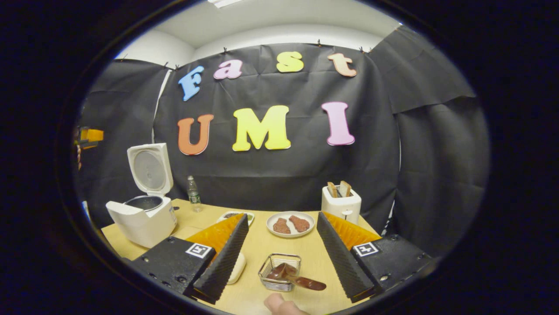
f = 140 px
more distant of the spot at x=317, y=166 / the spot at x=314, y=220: spot at x=317, y=166
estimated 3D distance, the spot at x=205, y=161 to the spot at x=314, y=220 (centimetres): 80.3
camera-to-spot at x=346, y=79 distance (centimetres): 76.4
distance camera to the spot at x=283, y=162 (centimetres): 83.5
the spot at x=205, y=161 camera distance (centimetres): 88.0
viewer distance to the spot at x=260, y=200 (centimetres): 84.2
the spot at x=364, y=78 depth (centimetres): 72.2
